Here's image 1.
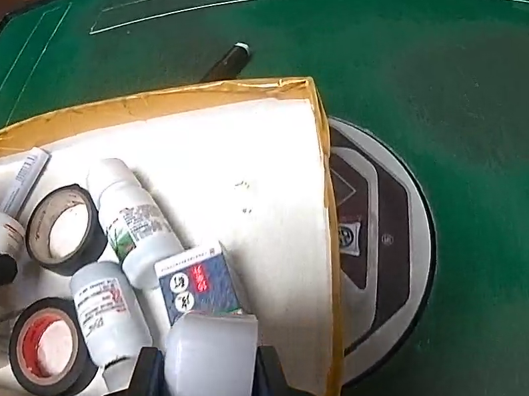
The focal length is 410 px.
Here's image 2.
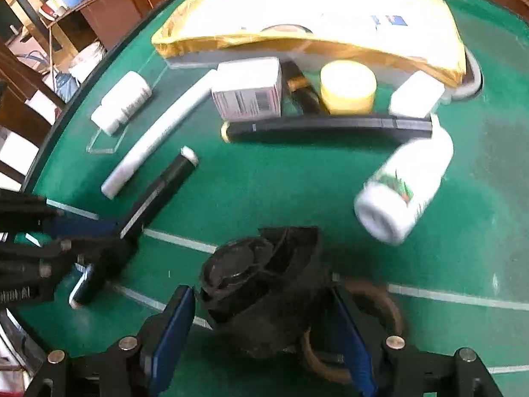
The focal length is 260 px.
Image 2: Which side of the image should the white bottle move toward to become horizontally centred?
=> left
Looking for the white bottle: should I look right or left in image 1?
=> left
